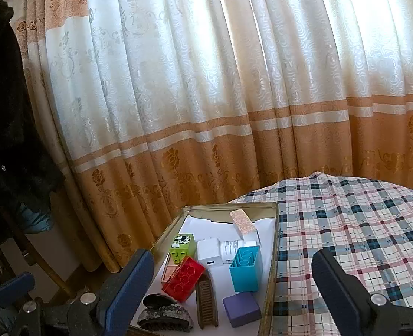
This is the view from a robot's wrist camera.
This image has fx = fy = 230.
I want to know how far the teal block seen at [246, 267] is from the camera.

About 25.0 cm.

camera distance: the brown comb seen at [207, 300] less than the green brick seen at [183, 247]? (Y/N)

Y.

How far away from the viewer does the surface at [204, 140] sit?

Looks like 74.7 cm.

